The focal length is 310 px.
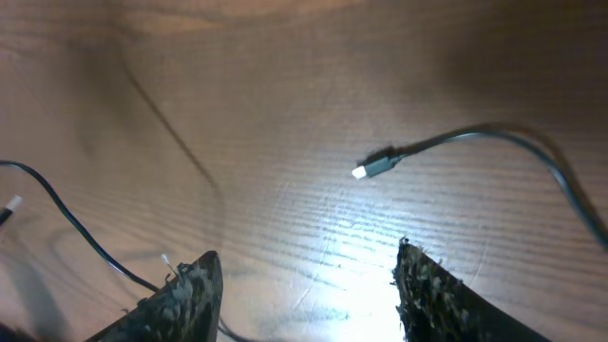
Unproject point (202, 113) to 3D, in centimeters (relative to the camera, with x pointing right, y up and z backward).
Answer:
(-7.4, 4.2, -23.1)

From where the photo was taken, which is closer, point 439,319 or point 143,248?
point 439,319

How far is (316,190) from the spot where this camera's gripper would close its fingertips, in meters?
0.11

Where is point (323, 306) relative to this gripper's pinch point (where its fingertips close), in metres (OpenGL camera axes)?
(0.015, -0.059, -0.116)

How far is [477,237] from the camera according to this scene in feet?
0.53

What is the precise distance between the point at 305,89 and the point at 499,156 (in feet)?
0.37

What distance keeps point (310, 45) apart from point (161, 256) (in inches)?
8.74

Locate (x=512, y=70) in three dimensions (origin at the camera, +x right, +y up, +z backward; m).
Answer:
(0.100, 0.047, -0.145)

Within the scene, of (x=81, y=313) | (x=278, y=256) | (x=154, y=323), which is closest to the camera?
(x=154, y=323)

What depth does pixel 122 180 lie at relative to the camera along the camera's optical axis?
28.6 cm

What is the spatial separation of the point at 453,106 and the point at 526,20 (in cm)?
4.7

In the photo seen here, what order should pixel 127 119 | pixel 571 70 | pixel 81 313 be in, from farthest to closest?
pixel 81 313
pixel 127 119
pixel 571 70

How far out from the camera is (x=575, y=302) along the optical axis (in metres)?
0.15

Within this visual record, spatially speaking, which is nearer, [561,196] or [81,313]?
[561,196]

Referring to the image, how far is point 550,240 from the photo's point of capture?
14.9 centimetres

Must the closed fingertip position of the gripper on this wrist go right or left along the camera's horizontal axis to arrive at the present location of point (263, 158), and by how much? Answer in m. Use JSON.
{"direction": "left", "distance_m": 0.026}

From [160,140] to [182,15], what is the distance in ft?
0.32

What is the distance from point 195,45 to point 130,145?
0.370ft

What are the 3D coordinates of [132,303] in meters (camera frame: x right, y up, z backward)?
(-0.171, -0.136, -0.310)

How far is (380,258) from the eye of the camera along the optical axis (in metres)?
0.19

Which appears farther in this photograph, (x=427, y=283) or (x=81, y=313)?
(x=81, y=313)

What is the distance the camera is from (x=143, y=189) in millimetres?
274

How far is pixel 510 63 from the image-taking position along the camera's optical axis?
0.14 metres

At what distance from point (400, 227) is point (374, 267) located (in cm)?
3.1

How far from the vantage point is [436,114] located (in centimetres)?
16.2

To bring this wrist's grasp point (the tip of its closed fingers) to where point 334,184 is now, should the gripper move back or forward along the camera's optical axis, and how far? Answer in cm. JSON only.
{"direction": "forward", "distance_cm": 9.9}

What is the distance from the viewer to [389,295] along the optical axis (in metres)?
0.19
